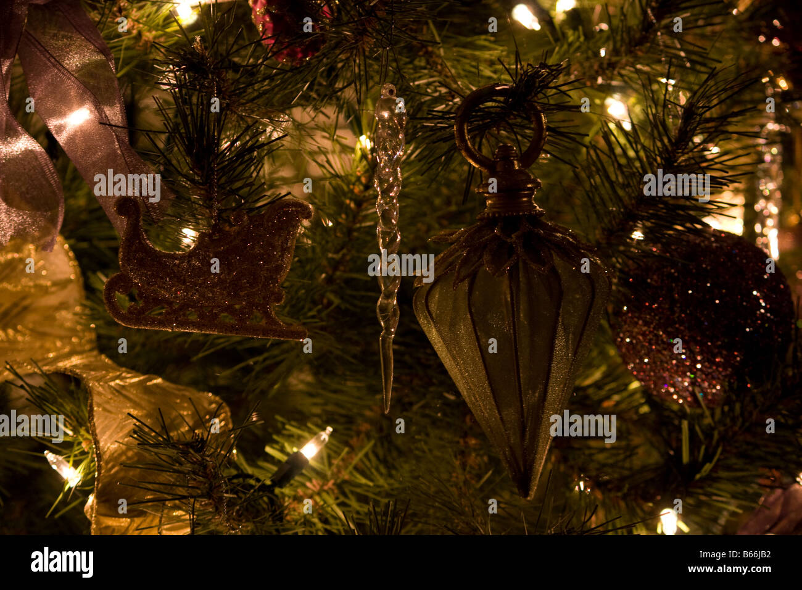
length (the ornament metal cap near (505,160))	4.8 cm.
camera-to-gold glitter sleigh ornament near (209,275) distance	35.4 cm.
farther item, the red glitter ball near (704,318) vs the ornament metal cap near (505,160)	The red glitter ball.
